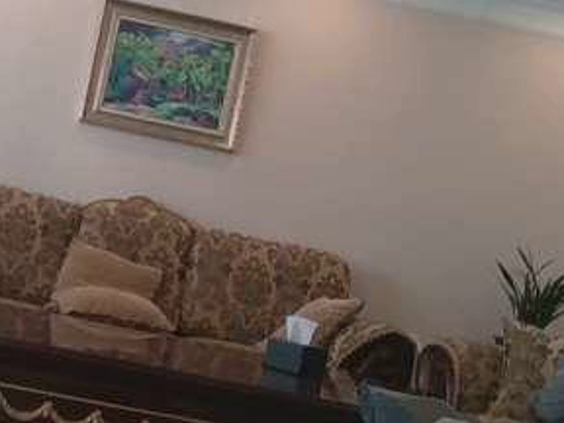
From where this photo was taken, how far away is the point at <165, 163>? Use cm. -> 384.1cm
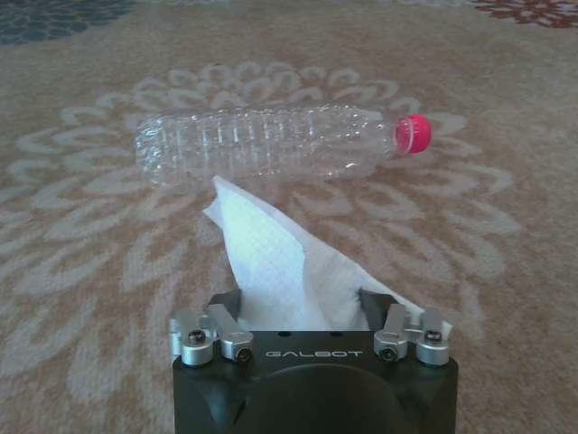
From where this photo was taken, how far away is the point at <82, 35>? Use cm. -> 55.3cm
